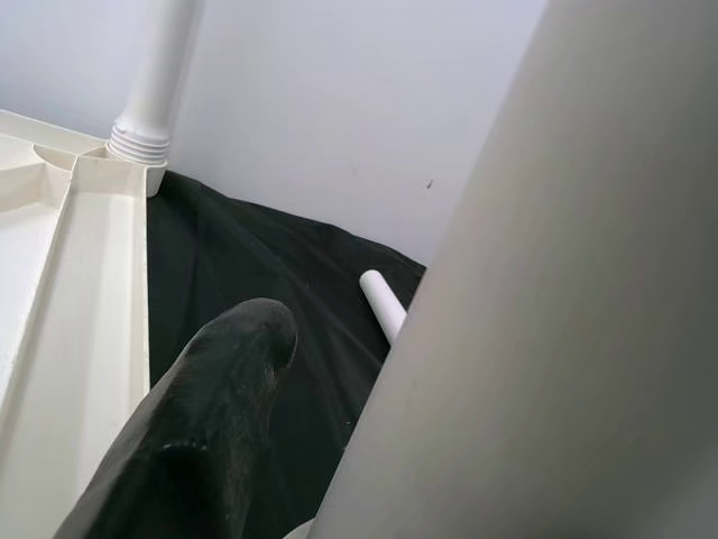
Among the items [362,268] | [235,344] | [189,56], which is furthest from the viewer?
[362,268]

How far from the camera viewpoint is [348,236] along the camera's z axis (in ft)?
1.763

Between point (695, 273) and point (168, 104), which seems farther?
point (168, 104)

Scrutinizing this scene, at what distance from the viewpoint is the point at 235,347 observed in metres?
0.073

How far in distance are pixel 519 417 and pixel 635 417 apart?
0.037 feet

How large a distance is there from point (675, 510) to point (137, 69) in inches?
18.12

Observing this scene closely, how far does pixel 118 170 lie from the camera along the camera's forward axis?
40.3 cm

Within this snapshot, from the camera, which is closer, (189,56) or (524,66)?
(524,66)

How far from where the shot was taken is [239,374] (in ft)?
0.227

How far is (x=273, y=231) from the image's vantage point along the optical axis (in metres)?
0.491

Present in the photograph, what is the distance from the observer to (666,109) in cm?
3.9

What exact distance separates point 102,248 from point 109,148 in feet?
0.405

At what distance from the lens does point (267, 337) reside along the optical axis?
0.079 m

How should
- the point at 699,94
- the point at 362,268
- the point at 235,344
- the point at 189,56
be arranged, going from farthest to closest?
the point at 362,268, the point at 189,56, the point at 235,344, the point at 699,94

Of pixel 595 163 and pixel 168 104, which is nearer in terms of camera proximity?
pixel 595 163

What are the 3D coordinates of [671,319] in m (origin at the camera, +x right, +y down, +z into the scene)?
(0.029, 0.005, 0.042)

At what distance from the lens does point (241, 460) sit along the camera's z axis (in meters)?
0.065

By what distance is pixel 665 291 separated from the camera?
4.2 cm

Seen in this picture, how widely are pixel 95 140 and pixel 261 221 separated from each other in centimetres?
16.8

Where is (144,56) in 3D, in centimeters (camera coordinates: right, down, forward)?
(-18.8, -18.1, 39.4)

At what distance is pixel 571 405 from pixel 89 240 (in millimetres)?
362

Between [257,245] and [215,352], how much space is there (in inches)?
15.95

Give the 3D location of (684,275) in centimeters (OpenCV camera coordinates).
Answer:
(2.9, 0.1, 4.1)
